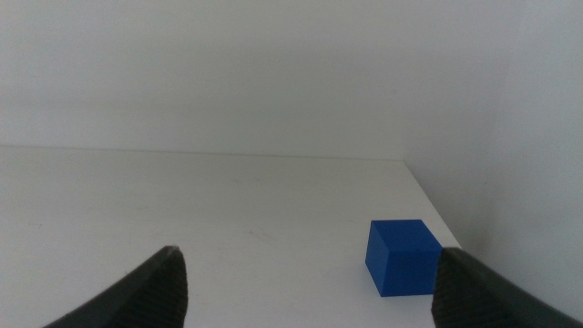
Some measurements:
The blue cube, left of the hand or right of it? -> right
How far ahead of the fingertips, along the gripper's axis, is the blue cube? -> ~8.2 inches
